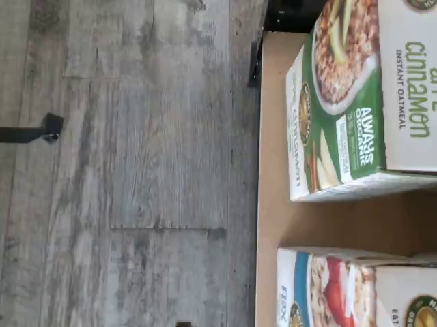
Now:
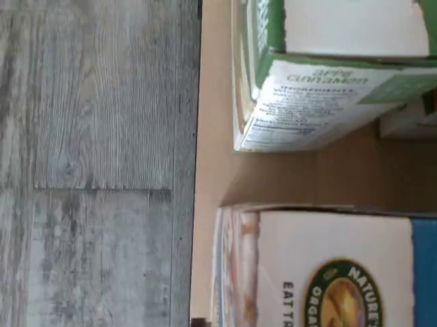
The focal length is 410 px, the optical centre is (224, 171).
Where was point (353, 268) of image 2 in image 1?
[432, 300]
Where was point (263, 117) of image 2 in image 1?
[340, 189]
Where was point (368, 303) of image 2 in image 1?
out of view
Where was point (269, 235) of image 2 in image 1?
[382, 281]
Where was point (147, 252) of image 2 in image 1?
[206, 283]
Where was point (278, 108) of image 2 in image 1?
[358, 187]
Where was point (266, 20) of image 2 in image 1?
[372, 148]
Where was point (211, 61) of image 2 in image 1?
[269, 129]
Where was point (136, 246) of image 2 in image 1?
[196, 278]
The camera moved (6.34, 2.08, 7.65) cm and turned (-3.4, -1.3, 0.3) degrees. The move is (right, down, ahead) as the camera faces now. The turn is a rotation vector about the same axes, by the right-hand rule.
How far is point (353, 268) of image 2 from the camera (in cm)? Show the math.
Match in image 1: (432, 300)
Lens distortion: small
Corrected for the turn = (432, 300) rotated by (3.4, 1.3, -0.3) degrees = (441, 274)
Shift in x = 441 - 353 = 88 px
Pixels from centre = 441 - 224 = 217 px
Depth = (focal length · move right - pixels from centre · move ahead) / shift = (410 · 6.34 - 217 · 7.65) / 88 = (2599.4 - 1660.05) / 88 = 939.35 / 88 = 10.7 cm
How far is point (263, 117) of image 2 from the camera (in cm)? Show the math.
Match in image 1: (340, 189)
Lens distortion: small
Corrected for the turn = (340, 189) rotated by (3.4, 1.3, -0.3) degrees = (350, 164)
Shift in x = 350 - 263 = 87 px
Pixels from centre = 350 - 224 = 126 px
Depth = (focal length · move right - pixels from centre · move ahead) / shift = (410 · 6.34 - 126 · 7.65) / 87 = (2599.4 - 963.9) / 87 = 1635.5 / 87 = 18.8 cm
